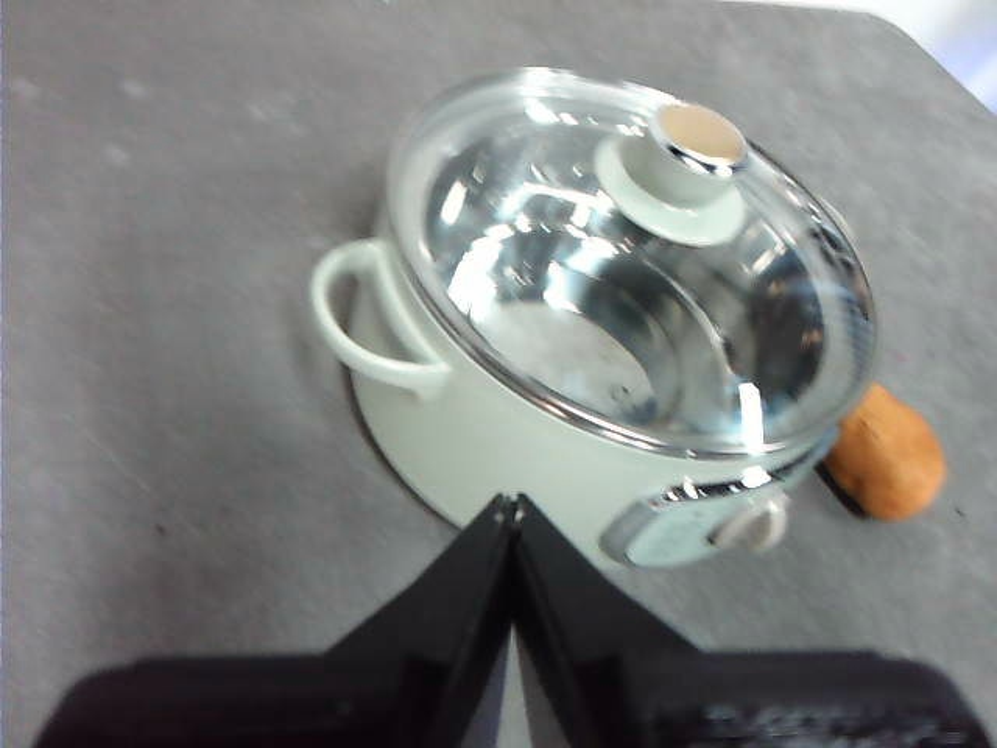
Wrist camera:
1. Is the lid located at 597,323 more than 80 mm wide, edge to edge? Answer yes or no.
yes
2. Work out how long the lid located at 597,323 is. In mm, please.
Estimated 229 mm.
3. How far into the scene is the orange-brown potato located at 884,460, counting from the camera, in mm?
The camera is 423 mm from the orange-brown potato located at 884,460.
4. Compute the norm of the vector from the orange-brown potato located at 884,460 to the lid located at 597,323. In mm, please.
I get 189 mm.
